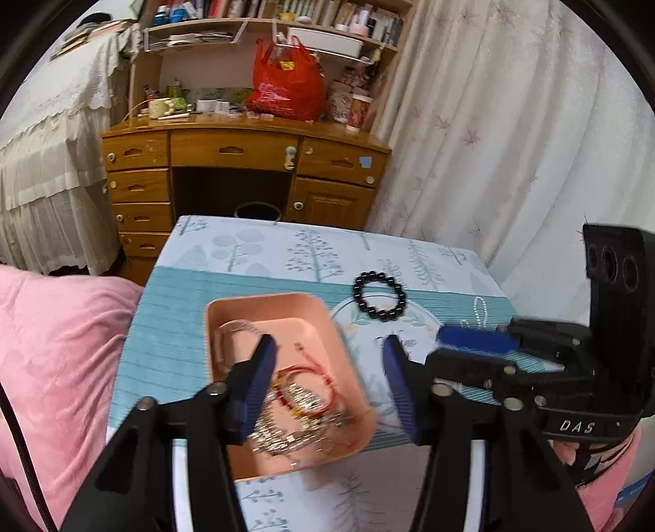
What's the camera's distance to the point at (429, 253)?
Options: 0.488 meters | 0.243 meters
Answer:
0.488 meters
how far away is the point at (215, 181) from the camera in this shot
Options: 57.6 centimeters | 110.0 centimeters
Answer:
110.0 centimeters
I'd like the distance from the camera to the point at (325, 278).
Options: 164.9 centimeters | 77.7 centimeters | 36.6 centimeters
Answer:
36.6 centimeters
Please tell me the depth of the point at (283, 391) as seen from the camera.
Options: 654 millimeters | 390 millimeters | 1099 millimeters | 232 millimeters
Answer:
232 millimeters
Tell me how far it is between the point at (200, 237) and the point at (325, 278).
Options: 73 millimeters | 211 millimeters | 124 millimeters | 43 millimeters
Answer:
211 millimeters
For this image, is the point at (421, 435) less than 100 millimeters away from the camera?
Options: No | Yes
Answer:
Yes
